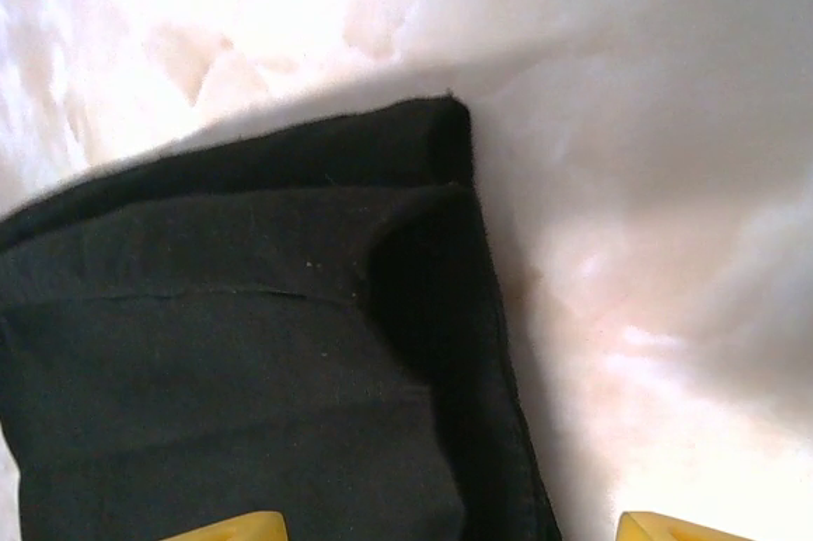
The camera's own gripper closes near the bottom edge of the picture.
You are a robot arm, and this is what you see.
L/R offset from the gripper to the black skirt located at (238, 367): Left: 7.3 centimetres
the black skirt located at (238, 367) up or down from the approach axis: Down
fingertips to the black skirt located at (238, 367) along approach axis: 9.7 centimetres
